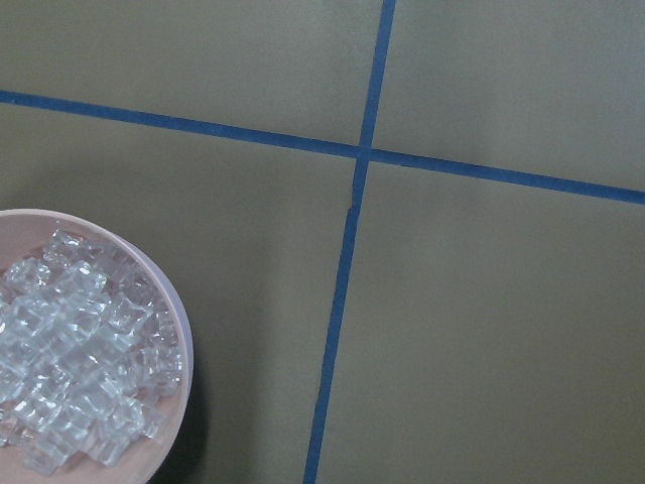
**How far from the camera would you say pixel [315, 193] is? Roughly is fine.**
38 cm.

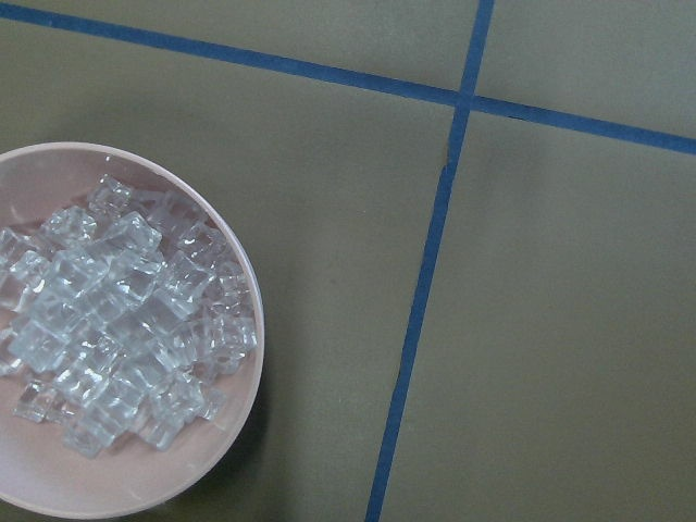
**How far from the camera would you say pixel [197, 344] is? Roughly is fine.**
30 cm.

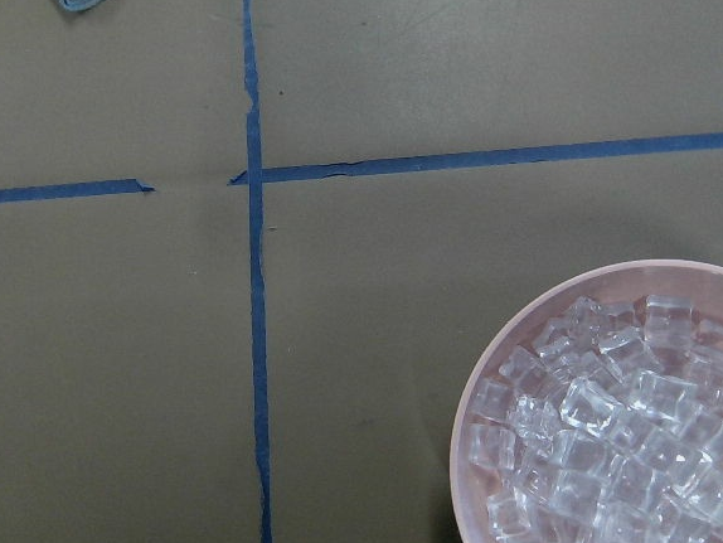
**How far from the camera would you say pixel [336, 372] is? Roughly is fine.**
39 cm.

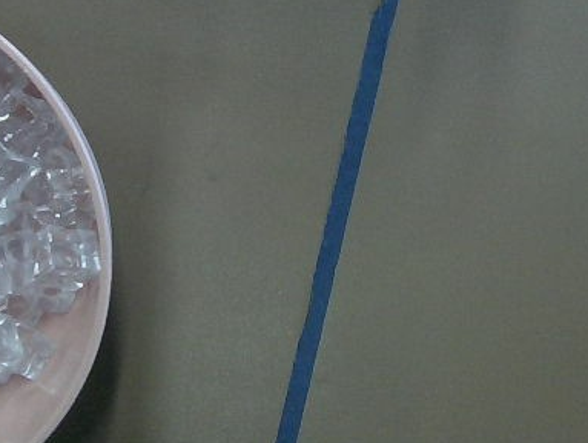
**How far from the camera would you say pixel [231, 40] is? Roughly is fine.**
33 cm.

